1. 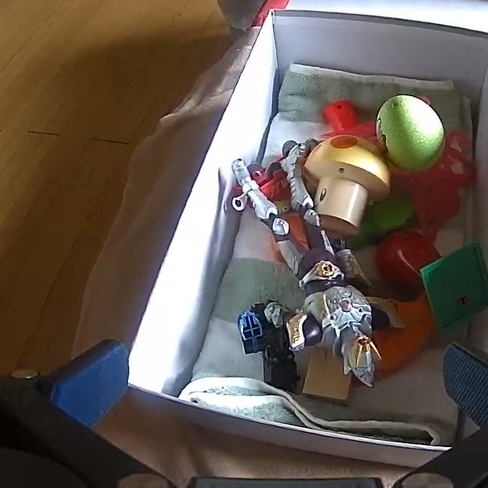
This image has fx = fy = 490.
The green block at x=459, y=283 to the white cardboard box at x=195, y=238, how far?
About 169 millimetres.

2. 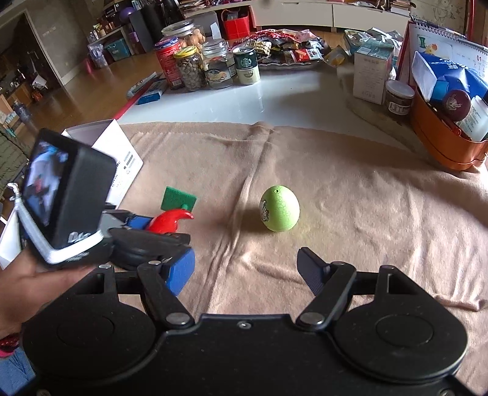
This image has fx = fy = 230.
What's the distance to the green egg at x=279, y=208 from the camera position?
About 243 millimetres.

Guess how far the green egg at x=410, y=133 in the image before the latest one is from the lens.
About 315 millimetres.

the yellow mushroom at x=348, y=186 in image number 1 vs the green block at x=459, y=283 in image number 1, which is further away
The yellow mushroom.

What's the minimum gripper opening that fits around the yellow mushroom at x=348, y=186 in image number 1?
About 55 millimetres.

